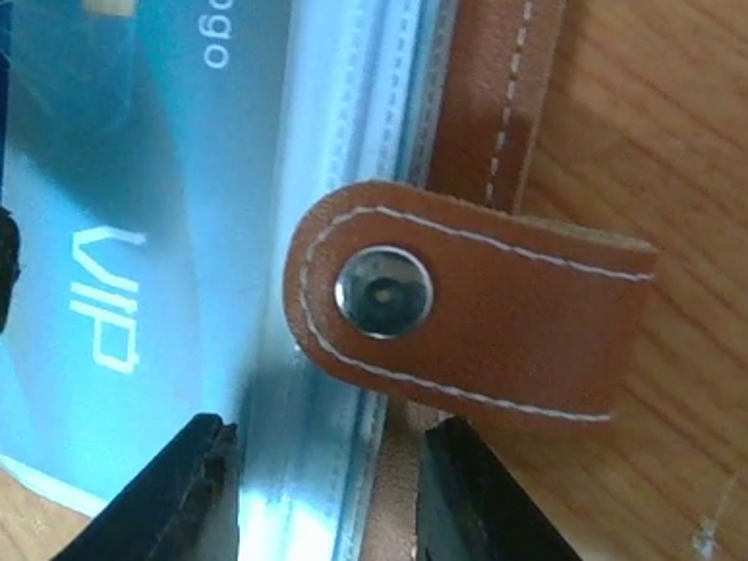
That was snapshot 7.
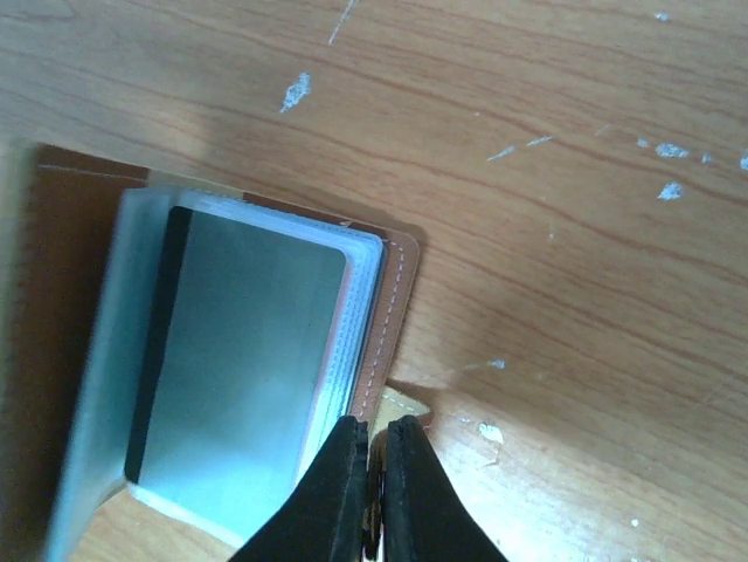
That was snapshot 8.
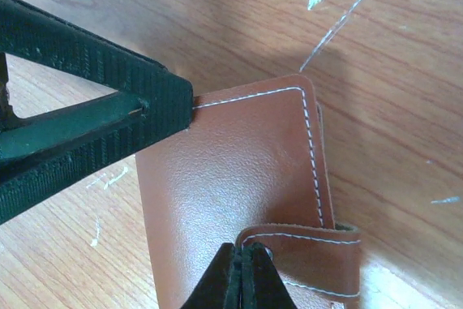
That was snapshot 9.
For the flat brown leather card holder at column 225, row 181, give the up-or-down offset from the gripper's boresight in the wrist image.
Up: 1.5 centimetres
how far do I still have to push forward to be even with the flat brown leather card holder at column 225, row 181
Approximately 1.7 centimetres
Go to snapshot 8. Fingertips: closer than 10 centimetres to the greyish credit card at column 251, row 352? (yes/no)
Yes
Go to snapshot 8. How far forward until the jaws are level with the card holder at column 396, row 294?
Approximately 3.9 centimetres
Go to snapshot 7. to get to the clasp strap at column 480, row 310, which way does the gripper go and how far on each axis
Right: 1.4 centimetres; up: 2.7 centimetres; back: 0.8 centimetres
